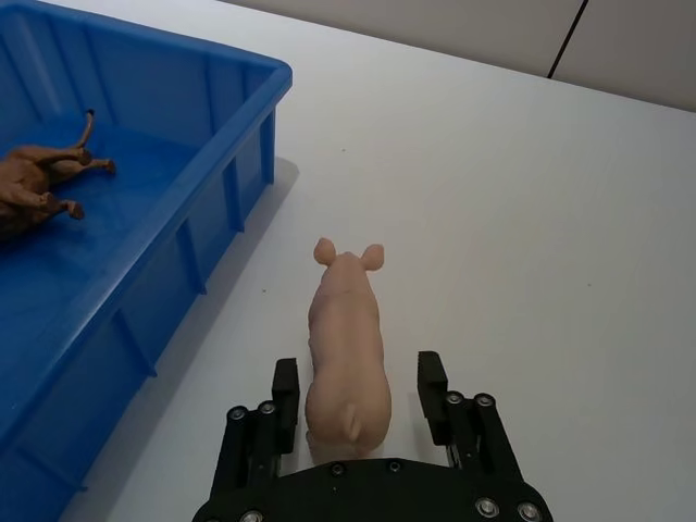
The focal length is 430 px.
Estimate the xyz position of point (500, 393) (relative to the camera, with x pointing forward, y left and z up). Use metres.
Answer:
(0.204, -0.074, -0.063)

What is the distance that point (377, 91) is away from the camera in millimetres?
381

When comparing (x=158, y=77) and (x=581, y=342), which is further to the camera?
(x=158, y=77)

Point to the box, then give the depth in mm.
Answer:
(234, 163), 203 mm

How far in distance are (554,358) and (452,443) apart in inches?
4.49

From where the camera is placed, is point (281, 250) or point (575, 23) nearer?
point (281, 250)

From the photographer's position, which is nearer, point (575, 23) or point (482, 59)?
point (575, 23)

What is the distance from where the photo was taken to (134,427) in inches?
6.67

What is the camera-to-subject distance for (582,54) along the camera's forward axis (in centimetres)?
43.3

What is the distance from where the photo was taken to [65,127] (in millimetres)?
285

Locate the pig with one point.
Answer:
[346,327]

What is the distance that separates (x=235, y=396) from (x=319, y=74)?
0.306 m

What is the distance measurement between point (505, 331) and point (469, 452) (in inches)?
4.51

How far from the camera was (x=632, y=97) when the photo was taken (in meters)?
0.449

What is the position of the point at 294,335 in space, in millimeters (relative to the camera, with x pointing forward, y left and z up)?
(209, 25, -36)

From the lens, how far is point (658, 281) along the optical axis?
0.269 meters

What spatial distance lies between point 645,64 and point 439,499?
0.496 meters

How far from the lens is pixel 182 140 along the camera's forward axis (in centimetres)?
28.5

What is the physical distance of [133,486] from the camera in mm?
157
